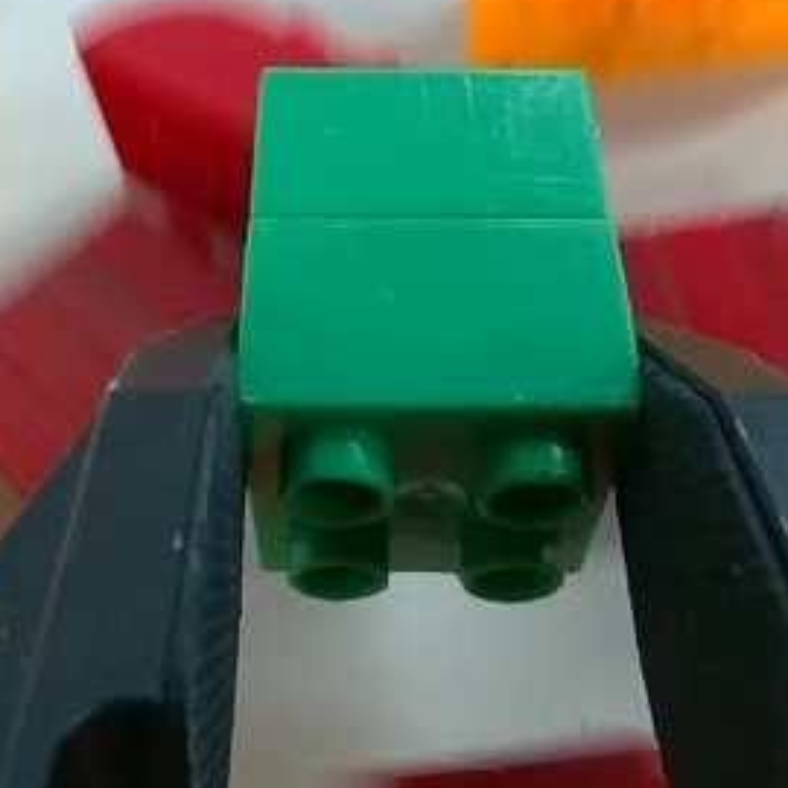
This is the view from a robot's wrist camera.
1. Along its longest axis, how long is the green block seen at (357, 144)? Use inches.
1.2 in
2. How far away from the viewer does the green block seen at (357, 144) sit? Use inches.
4.0 in
